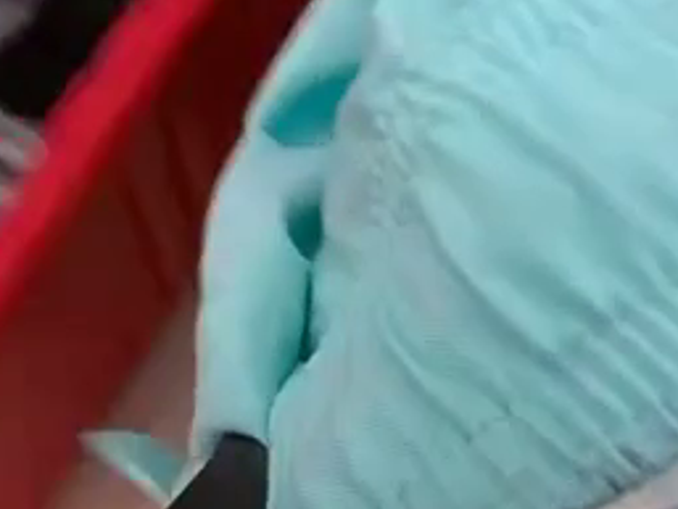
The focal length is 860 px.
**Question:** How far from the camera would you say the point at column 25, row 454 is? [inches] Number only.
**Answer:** 12.5

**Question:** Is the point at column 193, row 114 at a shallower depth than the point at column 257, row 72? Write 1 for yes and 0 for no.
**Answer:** 1

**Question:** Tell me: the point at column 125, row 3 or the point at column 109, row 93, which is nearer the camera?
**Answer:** point at column 109, row 93

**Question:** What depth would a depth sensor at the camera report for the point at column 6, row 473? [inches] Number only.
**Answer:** 12.2

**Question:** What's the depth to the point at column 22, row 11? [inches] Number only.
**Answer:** 17.3

